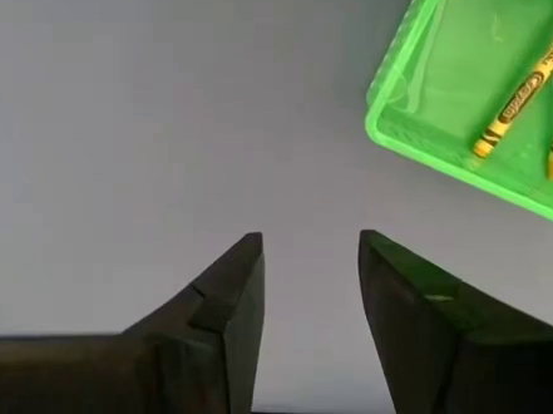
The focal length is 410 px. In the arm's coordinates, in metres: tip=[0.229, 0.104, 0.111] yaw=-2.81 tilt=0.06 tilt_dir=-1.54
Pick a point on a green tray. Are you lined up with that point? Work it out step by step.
Green tray: at (492, 8)
Spot straight below the gripper: (290, 157)
Offset right in the image: about 0.098 m
Offset up in the image: about 0.074 m
Image right, in the arm's axes = (cos(yaw), sin(yaw)) = (cos(-2.81), sin(-2.81)) = (-0.946, -0.326)
Image up, in the arm's axes = (-sin(yaw), cos(yaw)) = (0.326, -0.946)
Move = offset right * image right + offset up * image up = 0.098 * (-0.946, -0.326) + 0.074 * (0.326, -0.946) = (-0.069, -0.102) m
New position = tip + move = (0.229, 0.104) + (-0.069, -0.102) = (0.160, 0.002) m
Length of the move = sqrt((-0.069)^2 + (-0.102)^2) = 0.123 m
Lined up (within 0.02 m)? 0.123 >= 0.02, so no
